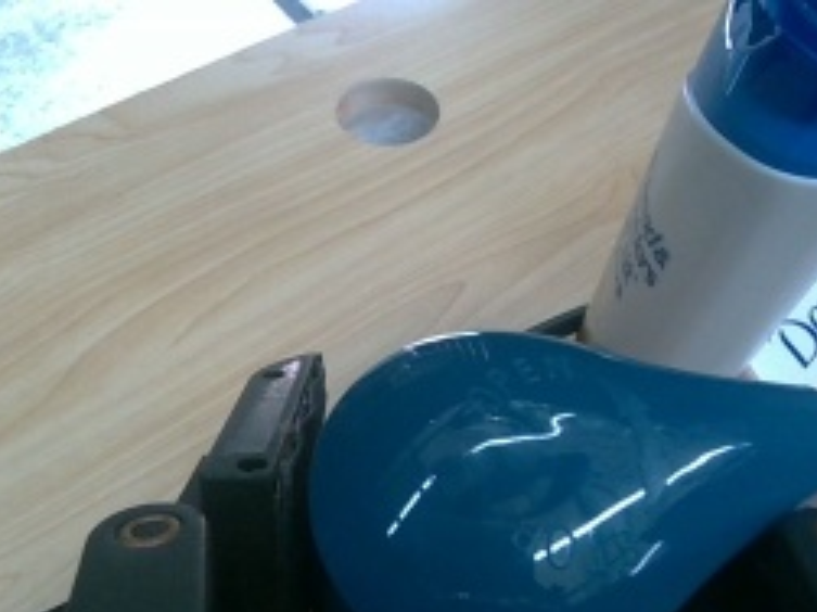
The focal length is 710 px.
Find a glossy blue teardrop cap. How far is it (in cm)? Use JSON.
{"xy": [545, 480], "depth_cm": 7.2}
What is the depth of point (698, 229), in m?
0.127
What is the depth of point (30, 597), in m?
0.222
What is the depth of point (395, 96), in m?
0.352
